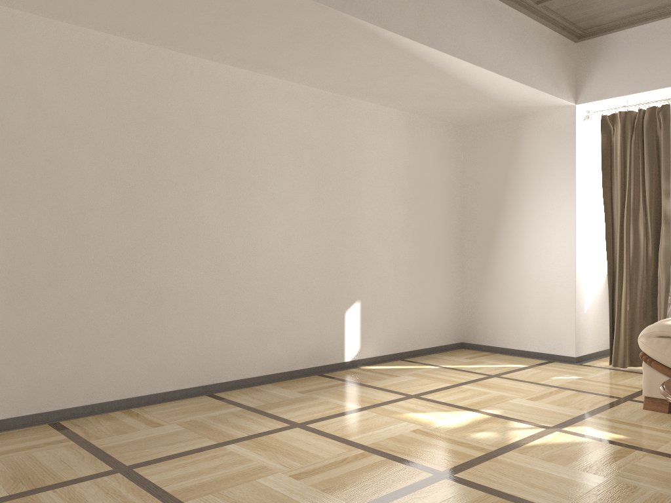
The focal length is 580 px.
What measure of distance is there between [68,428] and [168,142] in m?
1.83

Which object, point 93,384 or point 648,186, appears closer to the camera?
point 93,384

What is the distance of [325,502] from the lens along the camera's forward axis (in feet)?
7.36

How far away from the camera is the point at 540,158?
5.41 m

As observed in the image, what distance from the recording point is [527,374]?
4695 mm

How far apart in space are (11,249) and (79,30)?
1.34 meters

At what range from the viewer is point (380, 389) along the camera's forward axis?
415cm

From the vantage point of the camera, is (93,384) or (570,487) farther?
(93,384)

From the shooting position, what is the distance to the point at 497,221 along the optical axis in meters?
5.74

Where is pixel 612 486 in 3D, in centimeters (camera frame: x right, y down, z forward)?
(114, 97, 240)

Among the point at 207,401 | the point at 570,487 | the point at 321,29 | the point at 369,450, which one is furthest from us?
the point at 207,401

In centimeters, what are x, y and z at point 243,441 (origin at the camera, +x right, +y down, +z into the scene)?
(-47, 97, 297)

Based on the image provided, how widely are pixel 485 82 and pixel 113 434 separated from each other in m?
3.56

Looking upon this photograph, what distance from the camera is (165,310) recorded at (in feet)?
12.4

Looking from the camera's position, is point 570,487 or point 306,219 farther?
point 306,219

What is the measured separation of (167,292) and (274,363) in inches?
41.3

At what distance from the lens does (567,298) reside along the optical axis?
17.1 ft

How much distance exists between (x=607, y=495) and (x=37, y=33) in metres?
3.66

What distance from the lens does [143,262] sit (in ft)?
12.1

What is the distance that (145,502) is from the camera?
224cm

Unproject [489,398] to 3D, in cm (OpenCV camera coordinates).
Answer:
(103, 98, 389)

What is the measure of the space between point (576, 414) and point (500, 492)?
4.57 feet

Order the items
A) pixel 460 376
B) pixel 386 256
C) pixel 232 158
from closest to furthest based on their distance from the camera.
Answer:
pixel 232 158
pixel 460 376
pixel 386 256
